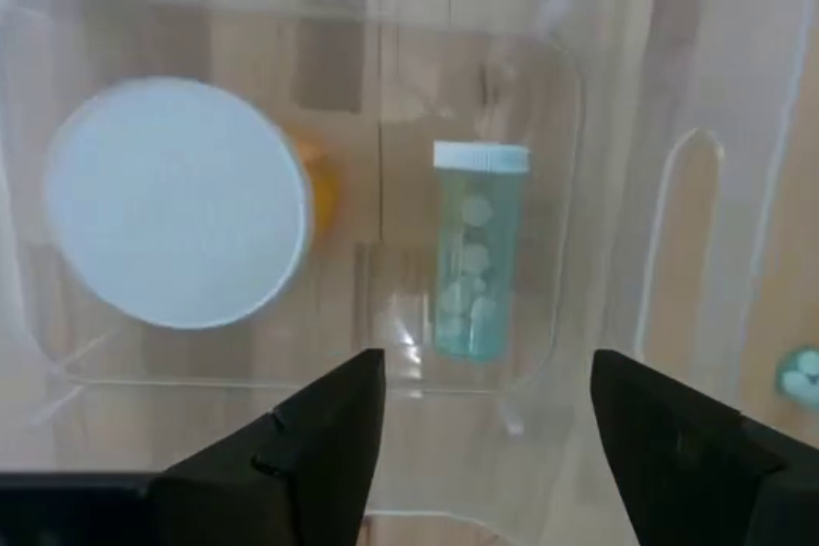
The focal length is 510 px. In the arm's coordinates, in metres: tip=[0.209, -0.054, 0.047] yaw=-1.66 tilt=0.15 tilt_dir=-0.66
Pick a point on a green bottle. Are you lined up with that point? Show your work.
Green bottle: at (471, 248)
Going straight down, the gripper lands at: (465, 296)
Gap right in the picture ≈ 0.002 m
Gap up in the picture ≈ 0.017 m
Picture right, in the arm's axes = (cos(yaw), sin(yaw)) = (cos(-1.66), sin(-1.66)) = (-0.089, -0.996)
Picture up, in the arm's axes = (-sin(yaw), cos(yaw)) = (0.996, -0.089)
Move = gap right × picture right + gap up × picture up = 0.002 × (-0.089, -0.996) + 0.017 × (0.996, -0.089) = (0.017, -0.004) m
Goal = tip + move = (0.209, -0.054) + (0.017, -0.004) = (0.226, -0.058) m
Length of the move = √(0.017² + (-0.004)²) = 0.017 m
Lined up (within 0.02 m)? 0.017 < 0.02, so yes
